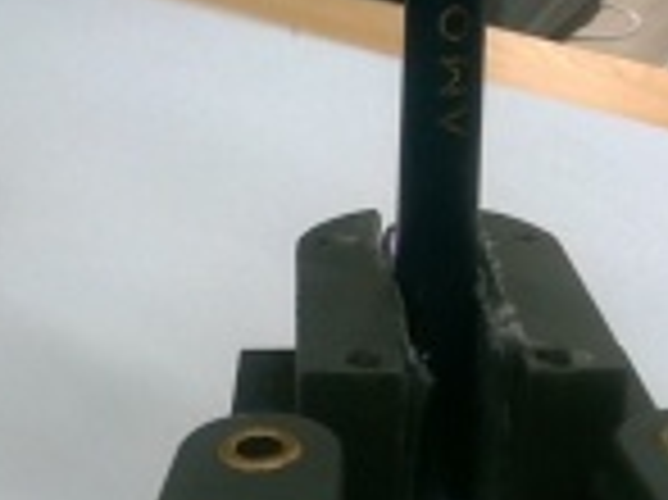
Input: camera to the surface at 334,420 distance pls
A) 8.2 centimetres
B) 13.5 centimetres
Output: A
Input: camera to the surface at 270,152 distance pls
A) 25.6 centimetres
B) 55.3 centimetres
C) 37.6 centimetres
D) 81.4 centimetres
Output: C
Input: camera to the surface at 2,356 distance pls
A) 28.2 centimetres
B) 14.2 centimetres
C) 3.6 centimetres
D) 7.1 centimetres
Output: A
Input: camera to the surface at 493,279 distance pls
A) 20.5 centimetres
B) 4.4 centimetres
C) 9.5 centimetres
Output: C
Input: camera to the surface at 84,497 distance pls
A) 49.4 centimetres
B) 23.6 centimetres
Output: B
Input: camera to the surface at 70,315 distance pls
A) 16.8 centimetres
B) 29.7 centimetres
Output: B
